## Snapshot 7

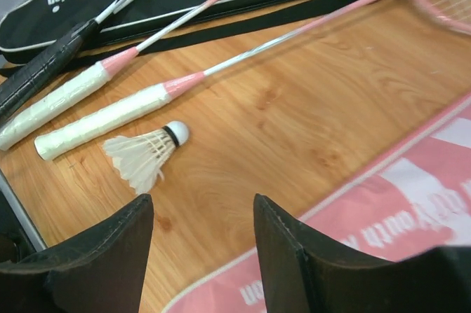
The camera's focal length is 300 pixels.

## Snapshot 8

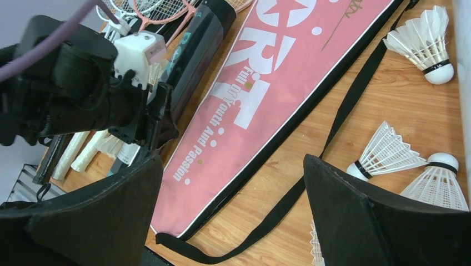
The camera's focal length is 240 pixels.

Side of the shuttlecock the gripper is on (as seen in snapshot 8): left
